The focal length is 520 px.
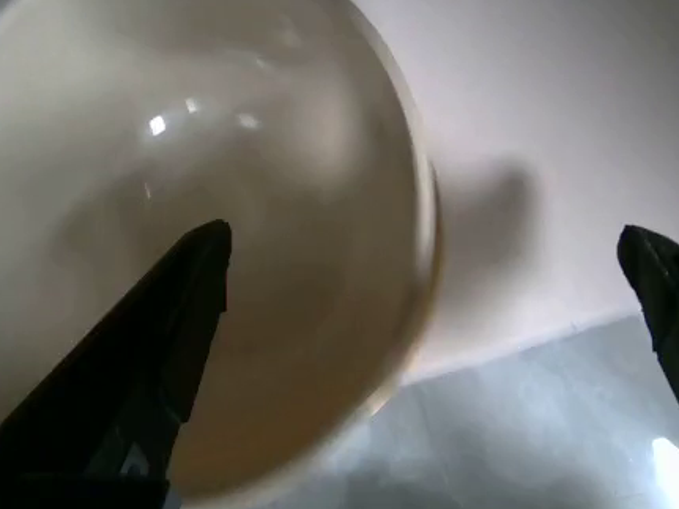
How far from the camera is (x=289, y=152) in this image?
17.1cm

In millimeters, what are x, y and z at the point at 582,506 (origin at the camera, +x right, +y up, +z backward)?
(253, -263, -516)

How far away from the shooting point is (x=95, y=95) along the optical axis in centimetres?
16.7

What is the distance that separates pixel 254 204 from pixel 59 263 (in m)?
0.07

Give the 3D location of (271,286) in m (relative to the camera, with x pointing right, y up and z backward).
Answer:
(-0.022, -0.010, -0.175)

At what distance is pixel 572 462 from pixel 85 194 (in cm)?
52.0

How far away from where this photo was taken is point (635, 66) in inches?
6.20

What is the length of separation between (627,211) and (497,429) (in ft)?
1.40

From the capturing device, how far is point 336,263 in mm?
169

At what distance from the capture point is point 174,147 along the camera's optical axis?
0.18m

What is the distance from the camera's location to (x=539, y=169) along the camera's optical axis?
6.64 inches

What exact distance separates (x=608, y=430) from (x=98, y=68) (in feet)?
1.76

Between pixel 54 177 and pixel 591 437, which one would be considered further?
pixel 591 437

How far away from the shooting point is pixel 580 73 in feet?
0.54

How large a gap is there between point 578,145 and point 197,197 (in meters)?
0.13

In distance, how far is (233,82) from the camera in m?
0.17

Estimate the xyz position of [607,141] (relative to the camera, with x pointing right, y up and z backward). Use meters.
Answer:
(0.088, 0.037, -0.161)

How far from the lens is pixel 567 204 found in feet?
0.55

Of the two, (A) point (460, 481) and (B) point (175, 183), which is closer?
(B) point (175, 183)

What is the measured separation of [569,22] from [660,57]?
31 millimetres
